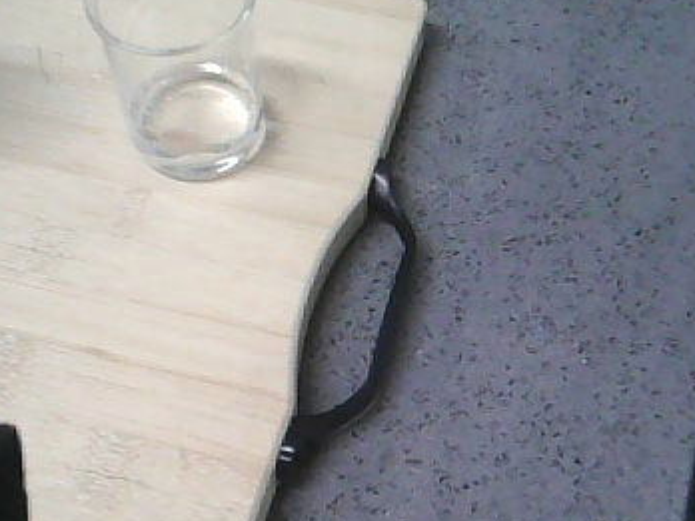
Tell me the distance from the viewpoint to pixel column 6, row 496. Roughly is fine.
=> The z-distance from the camera to pixel column 6, row 496 is 0.11 metres.
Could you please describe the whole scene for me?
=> A clear glass stands on a pale wooden board that has a curved edge and a black handle attached to its side. To the right of the board is a grey-blue surface covered in dark speckles. A small dark shape is also visible at the lower left edge of the photo.
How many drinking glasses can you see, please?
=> One glass.
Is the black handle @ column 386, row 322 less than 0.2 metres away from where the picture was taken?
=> No
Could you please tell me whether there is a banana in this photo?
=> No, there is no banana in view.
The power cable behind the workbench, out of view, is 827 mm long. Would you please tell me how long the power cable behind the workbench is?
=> 827 mm.
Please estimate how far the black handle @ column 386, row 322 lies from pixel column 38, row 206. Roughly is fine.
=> The Euclidean distance from the black handle @ column 386, row 322 to pixel column 38, row 206 measures 0.12 metres.
